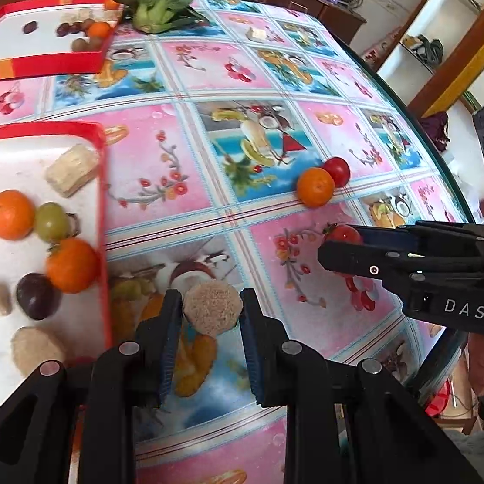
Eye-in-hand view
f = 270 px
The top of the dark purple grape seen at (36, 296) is 28 millimeters above the tabletop.
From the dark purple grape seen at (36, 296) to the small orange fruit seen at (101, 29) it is 327 millimeters.
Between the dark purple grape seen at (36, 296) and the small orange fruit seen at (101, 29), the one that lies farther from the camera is the small orange fruit.
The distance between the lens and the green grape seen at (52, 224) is 154 millimeters.
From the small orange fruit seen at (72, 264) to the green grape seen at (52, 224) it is 36 millimeters.
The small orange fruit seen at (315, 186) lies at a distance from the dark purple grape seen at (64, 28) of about 394 millimeters.
